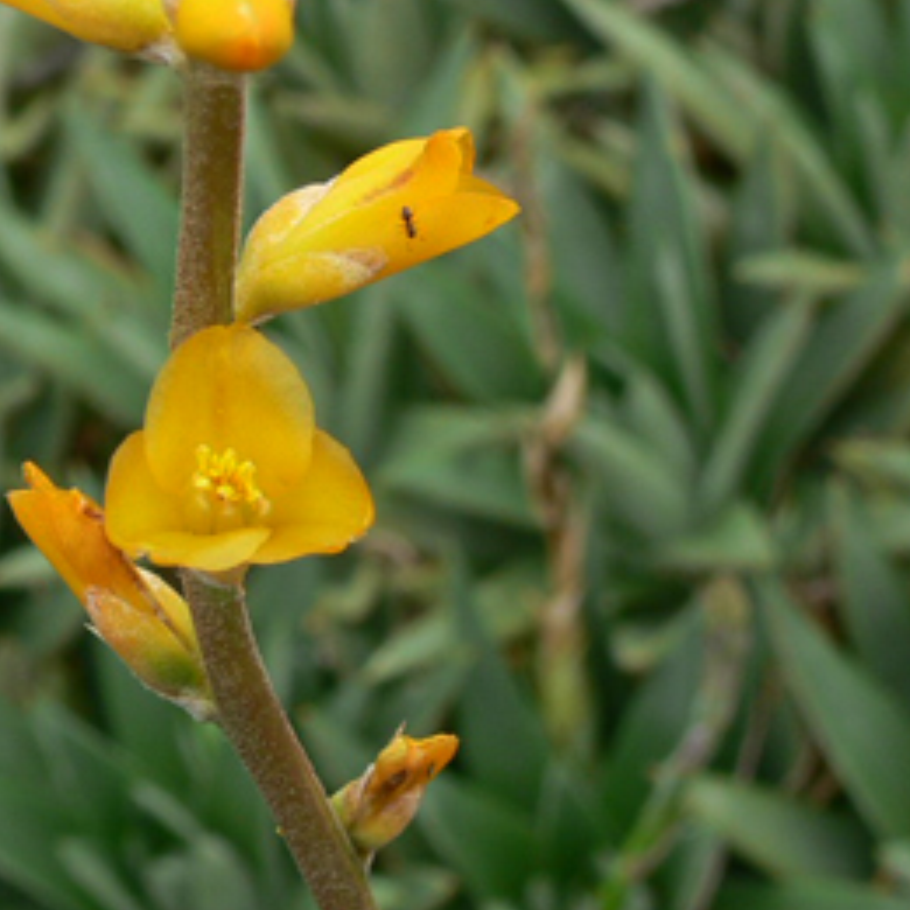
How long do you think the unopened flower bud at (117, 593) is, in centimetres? 1.9 cm
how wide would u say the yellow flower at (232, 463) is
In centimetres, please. 1.5 cm
